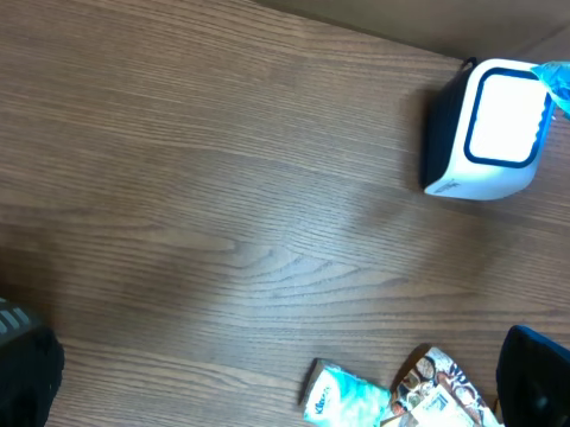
what correction lines the end effector up with the teal packet located at (344, 402)? horizontal and vertical
(in cm) Round it. Answer in a sentence. -> In its own frame, the gripper should go toward the teal packet located at (344, 402) by 8 cm to the right and 25 cm down.
Depth of the teal packet located at (344, 402) from the viewer, in cm? Round it. Answer in a sentence. -> The camera sees the teal packet located at (344, 402) at a depth of 36 cm.
